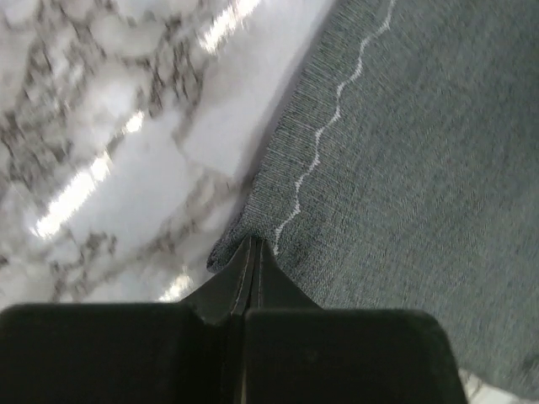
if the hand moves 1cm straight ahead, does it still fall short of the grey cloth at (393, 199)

yep

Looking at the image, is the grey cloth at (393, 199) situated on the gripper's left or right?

right

